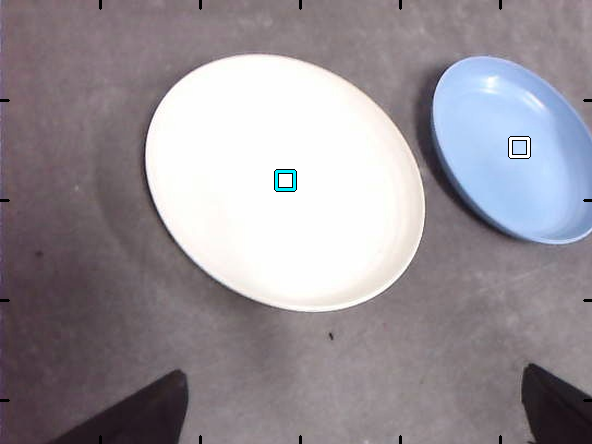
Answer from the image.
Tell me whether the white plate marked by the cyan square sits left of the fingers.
Yes
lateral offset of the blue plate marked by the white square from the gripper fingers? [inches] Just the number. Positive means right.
6.3
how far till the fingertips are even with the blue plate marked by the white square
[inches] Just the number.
15.7
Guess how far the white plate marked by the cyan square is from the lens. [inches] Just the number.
14.6
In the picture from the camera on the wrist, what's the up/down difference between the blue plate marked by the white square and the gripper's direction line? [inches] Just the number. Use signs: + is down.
-0.2
